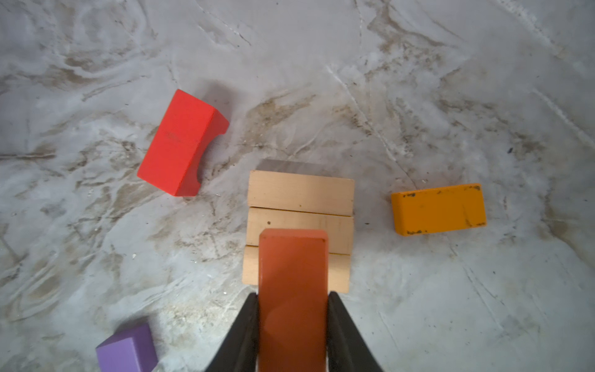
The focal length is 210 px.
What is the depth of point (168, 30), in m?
0.169
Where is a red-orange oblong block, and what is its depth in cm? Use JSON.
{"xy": [293, 273], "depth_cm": 8.7}
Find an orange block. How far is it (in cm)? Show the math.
Pixel: (440, 209)
Opposite edges: (436, 188), (441, 231)
Size in pixels = √((441 - 436)² + (231 - 188)²) = 43 px
Physical size ≈ 2.8 cm
Distance = focal length · physical size / size in pixels = 210 · 2.8 / 43 = 13.7 cm
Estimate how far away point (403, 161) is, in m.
0.160
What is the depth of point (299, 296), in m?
0.086
